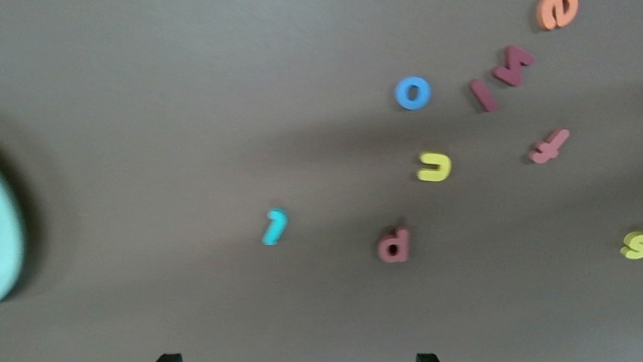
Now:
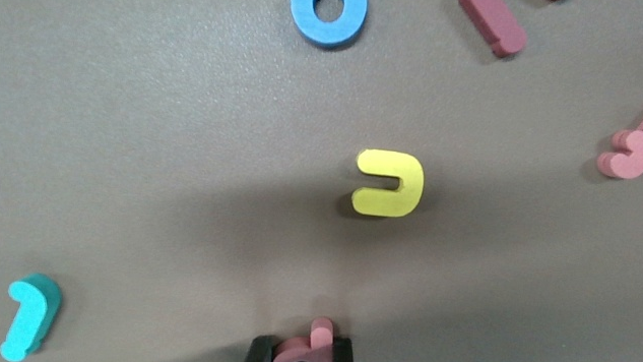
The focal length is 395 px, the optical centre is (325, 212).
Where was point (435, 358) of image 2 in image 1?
[451, 242]
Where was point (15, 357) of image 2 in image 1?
[268, 243]
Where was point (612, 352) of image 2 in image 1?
[533, 239]
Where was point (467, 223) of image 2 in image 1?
[468, 182]
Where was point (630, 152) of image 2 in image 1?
[541, 152]
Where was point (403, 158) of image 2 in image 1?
[442, 156]
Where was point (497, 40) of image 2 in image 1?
[484, 105]
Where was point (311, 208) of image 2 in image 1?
[399, 177]
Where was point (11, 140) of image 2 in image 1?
[271, 151]
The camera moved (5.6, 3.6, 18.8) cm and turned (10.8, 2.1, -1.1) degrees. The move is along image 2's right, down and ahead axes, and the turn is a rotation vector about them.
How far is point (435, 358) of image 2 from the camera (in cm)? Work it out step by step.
Match in image 1: (451, 242)
Lens distortion: small
Without the rotation = (451, 242) rotated by (-10.8, -2.1, 1.1) degrees = (438, 320)
Parallax in y = 320 - 358 = -38 px
Pixels from centre = 320 - 212 = 108 px
Depth = (focal length · move down - pixels from centre · move ahead) / parallax = (395 · 3.6 - 108 · 18.8) / (-38) = (1422 - 2030.4) / (-38) = -608.4 / (-38) = 16.0 cm
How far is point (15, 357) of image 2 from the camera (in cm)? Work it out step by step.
Match in image 1: (268, 243)
Lens distortion: small
Without the rotation = (268, 243) rotated by (-10.8, -2.1, 1.1) degrees = (250, 319)
Parallax in x = 250 - 15 = 235 px
Pixels from centre = 250 - 325 = -75 px
Depth = (focal length · move right - pixels from centre · move ahead) / parallax = (395 · 5.6 - (-75) · 18.8) / 235 = (2212 - (-1410)) / 235 = 3622 / 235 = 15.4 cm
